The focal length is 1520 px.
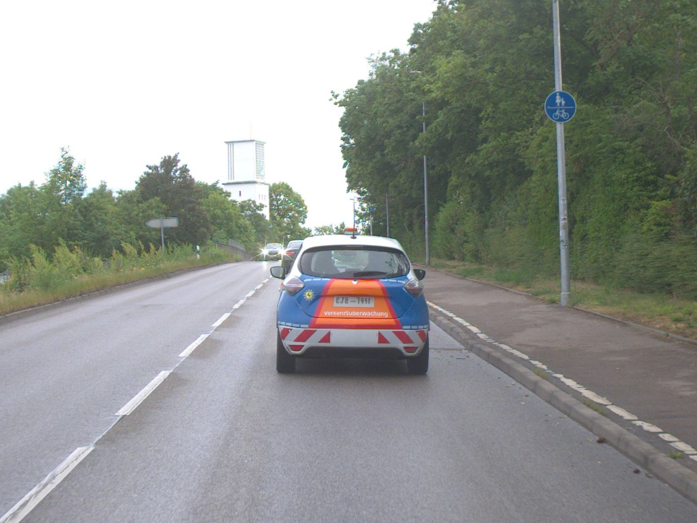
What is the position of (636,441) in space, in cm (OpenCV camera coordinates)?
(207, 129, 1091)

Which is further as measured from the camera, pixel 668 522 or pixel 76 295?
pixel 76 295

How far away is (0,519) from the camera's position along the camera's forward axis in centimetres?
820

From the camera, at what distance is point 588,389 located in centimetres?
1442

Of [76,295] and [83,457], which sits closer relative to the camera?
[83,457]

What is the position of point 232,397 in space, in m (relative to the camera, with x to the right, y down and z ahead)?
(-1.12, 1.30, 14.64)

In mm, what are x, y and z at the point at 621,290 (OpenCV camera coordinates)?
(5484, 581, 30565)

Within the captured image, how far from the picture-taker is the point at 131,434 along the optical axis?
38.8ft

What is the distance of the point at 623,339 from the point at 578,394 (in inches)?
263

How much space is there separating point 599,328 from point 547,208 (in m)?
21.2

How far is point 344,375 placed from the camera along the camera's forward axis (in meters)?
16.6

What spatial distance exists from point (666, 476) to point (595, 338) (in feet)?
37.4

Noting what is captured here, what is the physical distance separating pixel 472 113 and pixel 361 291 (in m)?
39.2

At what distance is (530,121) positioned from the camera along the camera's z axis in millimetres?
45814

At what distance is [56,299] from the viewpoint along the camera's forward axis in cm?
3100

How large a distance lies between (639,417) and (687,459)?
2286 mm

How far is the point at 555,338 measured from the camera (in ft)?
71.2

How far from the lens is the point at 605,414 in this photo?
12.5m

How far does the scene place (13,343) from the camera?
70.2ft

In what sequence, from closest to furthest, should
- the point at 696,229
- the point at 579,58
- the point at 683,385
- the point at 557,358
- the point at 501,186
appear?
the point at 683,385 < the point at 557,358 < the point at 696,229 < the point at 579,58 < the point at 501,186

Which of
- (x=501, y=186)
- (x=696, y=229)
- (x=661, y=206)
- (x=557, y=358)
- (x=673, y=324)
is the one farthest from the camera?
(x=501, y=186)

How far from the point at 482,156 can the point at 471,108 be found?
2.33 meters

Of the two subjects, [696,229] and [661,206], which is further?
[661,206]
